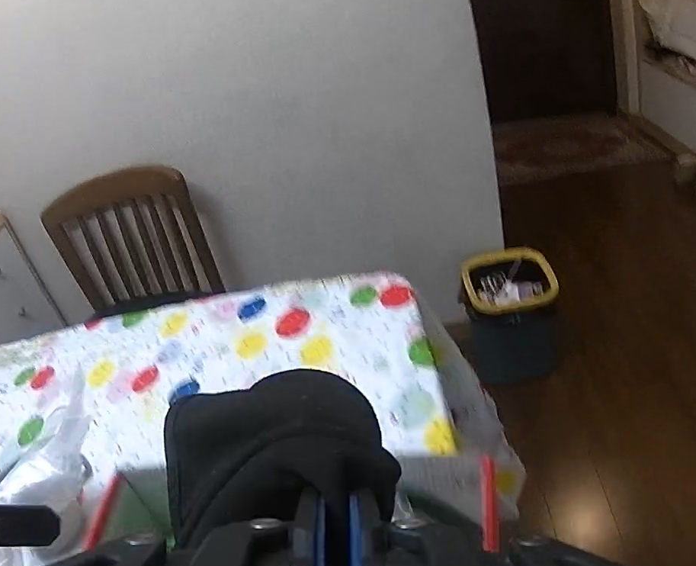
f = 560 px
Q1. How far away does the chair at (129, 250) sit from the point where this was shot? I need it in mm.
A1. 1444 mm.

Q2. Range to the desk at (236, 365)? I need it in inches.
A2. 25.0 in.

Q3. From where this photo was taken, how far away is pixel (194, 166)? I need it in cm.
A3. 135.5 cm.

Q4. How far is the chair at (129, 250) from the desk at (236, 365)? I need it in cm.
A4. 94.6 cm.

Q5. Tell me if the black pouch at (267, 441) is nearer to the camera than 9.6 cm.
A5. No.

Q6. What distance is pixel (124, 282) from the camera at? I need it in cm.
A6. 149.3 cm.

